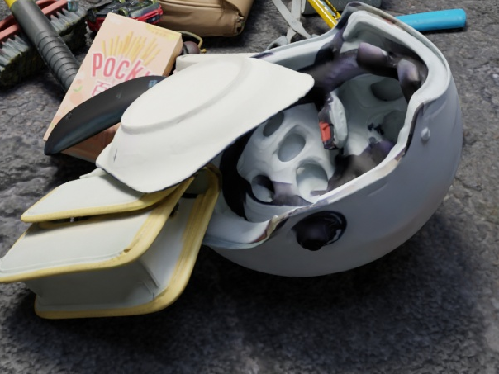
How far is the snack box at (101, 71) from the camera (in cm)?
77.3
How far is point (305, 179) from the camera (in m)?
0.58
